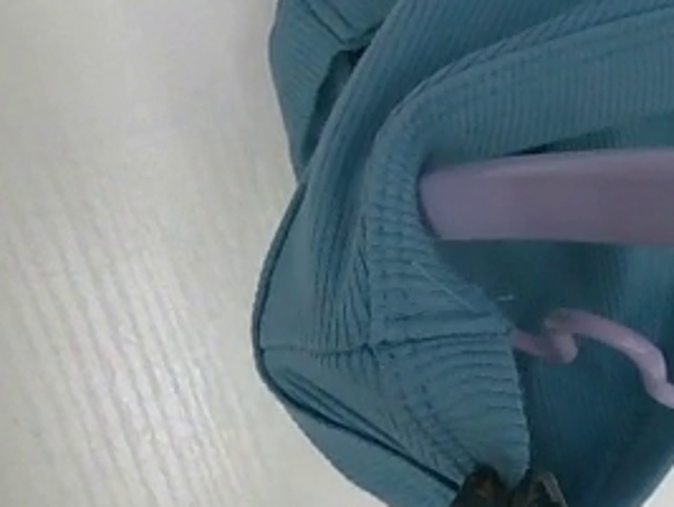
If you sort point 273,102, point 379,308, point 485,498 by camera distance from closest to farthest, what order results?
point 485,498
point 379,308
point 273,102

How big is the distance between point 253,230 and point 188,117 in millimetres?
33

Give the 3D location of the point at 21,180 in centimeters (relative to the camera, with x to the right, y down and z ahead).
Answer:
(-8.2, -1.8, 28.0)

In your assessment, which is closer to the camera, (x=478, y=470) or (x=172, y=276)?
(x=478, y=470)

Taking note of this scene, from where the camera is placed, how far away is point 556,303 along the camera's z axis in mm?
206

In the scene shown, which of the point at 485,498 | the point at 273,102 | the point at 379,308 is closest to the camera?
the point at 485,498

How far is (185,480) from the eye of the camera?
0.29 metres

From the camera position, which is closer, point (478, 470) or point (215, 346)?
point (478, 470)

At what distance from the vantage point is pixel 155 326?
0.28 metres

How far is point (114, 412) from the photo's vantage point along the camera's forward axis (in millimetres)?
286

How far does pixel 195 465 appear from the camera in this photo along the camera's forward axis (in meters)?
0.29

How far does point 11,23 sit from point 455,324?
0.18m

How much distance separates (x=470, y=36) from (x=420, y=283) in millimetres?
50

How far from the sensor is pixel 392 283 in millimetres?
147

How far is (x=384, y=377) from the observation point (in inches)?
5.87

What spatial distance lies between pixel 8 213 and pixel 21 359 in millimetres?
40

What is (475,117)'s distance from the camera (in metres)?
0.16

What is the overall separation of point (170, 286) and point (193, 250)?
12 mm

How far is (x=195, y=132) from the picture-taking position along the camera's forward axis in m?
0.27

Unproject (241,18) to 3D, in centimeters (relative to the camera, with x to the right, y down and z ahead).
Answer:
(-2.3, -5.9, 26.5)

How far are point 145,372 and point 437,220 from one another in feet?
0.52

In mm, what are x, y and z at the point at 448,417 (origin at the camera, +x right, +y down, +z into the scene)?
(16, 24, 143)

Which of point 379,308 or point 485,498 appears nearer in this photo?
point 485,498
